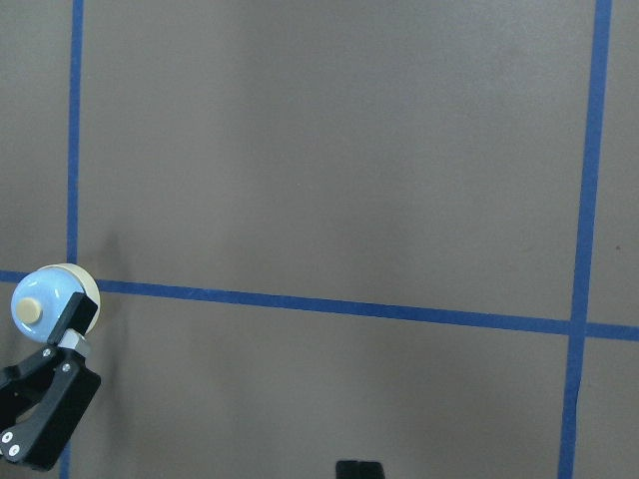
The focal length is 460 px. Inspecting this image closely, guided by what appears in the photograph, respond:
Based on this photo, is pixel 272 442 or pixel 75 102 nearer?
pixel 272 442

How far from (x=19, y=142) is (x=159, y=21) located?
0.162 m

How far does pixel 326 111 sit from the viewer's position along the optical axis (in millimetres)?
346

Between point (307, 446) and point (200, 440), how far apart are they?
89mm

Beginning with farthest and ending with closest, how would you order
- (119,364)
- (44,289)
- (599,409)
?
(119,364) → (44,289) → (599,409)

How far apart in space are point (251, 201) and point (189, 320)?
0.110m

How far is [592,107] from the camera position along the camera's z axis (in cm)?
31.1

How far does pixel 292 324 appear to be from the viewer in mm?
356

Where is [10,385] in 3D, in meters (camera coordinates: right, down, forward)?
(-0.196, 0.094, 0.290)

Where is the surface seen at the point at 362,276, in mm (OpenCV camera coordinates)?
(32, 29, 344)

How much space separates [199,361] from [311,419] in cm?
10.0

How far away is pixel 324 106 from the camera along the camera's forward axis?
346 mm

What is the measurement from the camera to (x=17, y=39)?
39.6 centimetres

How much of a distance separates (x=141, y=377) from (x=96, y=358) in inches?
1.73

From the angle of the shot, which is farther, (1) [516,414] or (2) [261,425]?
(2) [261,425]

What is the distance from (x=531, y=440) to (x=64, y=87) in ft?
1.506

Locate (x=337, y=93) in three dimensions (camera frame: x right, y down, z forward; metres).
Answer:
(0.014, -0.108, 0.344)

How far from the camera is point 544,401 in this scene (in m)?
0.322

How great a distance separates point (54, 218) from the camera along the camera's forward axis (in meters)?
0.393

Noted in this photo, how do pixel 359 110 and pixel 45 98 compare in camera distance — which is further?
pixel 45 98

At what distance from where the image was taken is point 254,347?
36.2 cm

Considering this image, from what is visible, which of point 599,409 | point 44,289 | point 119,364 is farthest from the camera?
point 119,364

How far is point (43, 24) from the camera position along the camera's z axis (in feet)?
1.280
